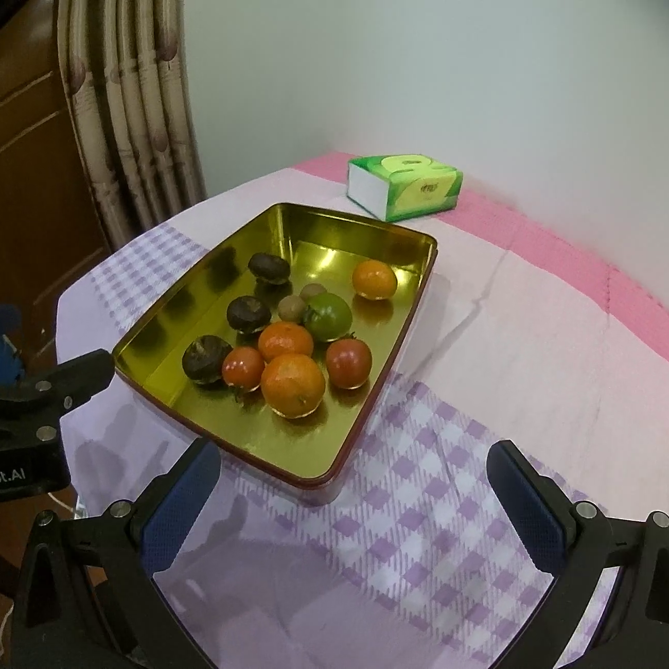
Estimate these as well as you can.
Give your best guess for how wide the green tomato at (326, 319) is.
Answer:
About 1.4 in
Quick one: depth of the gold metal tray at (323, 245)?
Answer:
About 13.0 in
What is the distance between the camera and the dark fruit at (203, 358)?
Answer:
About 8.1 in
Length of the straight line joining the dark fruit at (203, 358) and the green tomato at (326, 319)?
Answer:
About 3.7 in
